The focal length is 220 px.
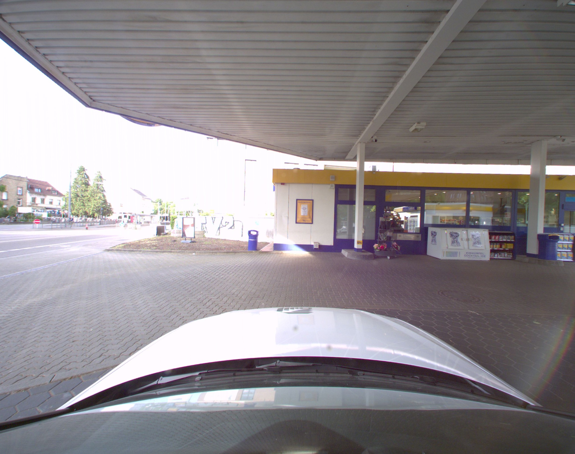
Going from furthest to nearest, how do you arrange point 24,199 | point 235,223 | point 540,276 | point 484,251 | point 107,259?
point 24,199
point 235,223
point 107,259
point 484,251
point 540,276

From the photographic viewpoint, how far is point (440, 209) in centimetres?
1370

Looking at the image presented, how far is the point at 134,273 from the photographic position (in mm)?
6347

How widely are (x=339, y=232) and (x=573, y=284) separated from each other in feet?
21.3

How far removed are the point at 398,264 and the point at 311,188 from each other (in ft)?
14.7

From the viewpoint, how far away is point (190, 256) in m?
8.97

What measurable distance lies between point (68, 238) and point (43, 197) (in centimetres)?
7530

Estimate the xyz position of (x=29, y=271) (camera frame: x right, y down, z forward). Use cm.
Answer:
(-852, 146, 699)

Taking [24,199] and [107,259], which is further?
[24,199]

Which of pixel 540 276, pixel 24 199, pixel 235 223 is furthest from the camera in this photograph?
pixel 24 199

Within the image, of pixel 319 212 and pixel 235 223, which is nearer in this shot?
pixel 319 212

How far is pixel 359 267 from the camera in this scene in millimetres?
6768

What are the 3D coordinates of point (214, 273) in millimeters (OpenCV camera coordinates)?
(-2203, 1358, 6133)

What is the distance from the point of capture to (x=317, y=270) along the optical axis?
6409 millimetres

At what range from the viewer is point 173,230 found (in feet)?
62.7

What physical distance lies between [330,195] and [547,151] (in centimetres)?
962

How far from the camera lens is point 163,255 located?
939cm

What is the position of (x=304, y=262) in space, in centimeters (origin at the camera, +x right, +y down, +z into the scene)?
(42, 125, 734)

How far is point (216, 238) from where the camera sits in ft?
58.1

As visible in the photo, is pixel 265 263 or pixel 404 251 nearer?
pixel 265 263

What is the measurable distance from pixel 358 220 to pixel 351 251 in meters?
1.25

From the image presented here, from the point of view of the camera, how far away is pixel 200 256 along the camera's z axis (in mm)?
8951

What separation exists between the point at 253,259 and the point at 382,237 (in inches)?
197
